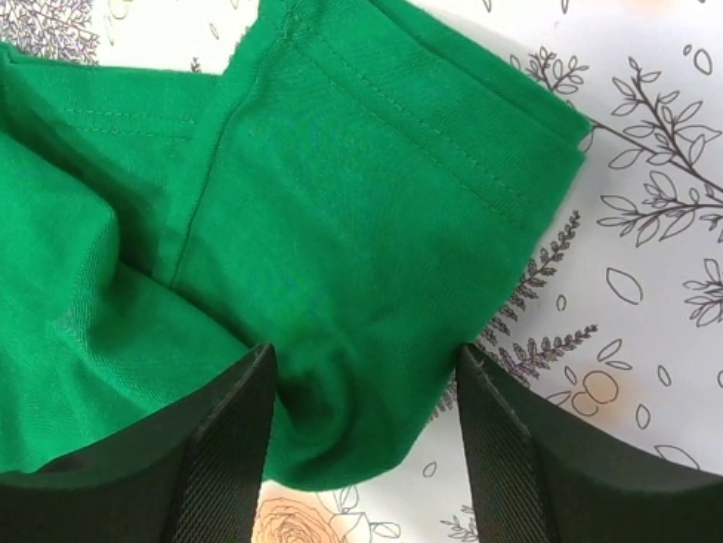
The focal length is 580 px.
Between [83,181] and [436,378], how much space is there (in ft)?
0.43

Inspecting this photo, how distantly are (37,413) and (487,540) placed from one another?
0.508 feet

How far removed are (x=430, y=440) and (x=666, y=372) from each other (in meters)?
0.07

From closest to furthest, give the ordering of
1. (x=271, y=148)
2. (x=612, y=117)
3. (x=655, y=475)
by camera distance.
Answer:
(x=655, y=475) → (x=612, y=117) → (x=271, y=148)

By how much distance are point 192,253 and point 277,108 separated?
0.183 feet

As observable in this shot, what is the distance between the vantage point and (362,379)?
159 mm

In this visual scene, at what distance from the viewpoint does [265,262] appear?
0.566 ft

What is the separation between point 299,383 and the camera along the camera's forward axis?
16.8 cm

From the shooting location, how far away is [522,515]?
8.1 centimetres

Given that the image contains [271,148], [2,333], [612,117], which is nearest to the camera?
[612,117]

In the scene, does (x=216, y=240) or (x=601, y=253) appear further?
(x=216, y=240)

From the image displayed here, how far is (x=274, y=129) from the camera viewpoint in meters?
0.16

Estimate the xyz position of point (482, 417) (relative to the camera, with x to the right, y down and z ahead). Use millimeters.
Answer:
(23, 28, 111)

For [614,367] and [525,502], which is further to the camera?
[614,367]

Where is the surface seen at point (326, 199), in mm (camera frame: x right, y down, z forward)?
(-10, -19, 158)

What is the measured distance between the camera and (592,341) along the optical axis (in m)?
0.14

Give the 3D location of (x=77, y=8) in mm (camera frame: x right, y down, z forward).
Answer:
(-93, -86, 191)

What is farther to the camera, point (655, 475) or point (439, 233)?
point (439, 233)

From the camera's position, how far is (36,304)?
189 millimetres

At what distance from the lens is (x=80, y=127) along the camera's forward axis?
18.9 cm

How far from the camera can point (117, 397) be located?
0.518ft

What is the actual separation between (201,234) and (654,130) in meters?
0.13

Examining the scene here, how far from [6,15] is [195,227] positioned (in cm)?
10.9
